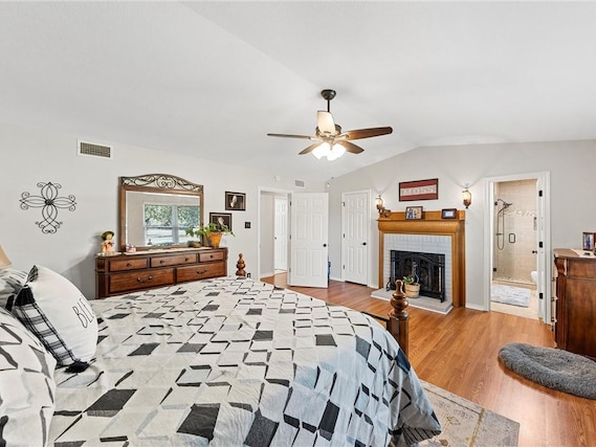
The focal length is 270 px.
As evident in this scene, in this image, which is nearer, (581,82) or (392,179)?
(581,82)

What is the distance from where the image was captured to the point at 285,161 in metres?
4.93

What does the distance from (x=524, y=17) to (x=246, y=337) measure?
2372 mm

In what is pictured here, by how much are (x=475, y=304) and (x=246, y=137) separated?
4243 millimetres

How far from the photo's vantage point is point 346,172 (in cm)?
585

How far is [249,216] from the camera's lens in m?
5.09

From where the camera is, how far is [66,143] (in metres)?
3.16

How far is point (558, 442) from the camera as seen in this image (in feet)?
5.44

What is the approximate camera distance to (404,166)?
493cm

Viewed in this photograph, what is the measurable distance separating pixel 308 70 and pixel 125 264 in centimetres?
296

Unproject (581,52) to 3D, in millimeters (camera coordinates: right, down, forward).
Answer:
(1869, -1123, 1750)

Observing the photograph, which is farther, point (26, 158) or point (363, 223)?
point (363, 223)

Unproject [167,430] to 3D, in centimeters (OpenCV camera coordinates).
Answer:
(-38, 61, 80)

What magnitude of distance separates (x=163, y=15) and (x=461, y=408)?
3.39 metres

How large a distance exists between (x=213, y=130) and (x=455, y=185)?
378 centimetres

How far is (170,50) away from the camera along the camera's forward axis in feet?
6.86

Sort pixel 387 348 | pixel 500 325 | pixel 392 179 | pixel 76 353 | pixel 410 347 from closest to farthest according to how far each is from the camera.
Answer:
pixel 76 353 < pixel 387 348 < pixel 410 347 < pixel 500 325 < pixel 392 179

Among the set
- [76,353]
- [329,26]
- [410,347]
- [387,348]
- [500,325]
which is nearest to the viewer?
[76,353]

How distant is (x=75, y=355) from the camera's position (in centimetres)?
112

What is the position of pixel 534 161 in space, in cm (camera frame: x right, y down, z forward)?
(321, -84, 361)

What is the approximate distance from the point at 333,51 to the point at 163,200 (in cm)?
307

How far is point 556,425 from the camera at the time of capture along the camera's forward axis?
5.84ft
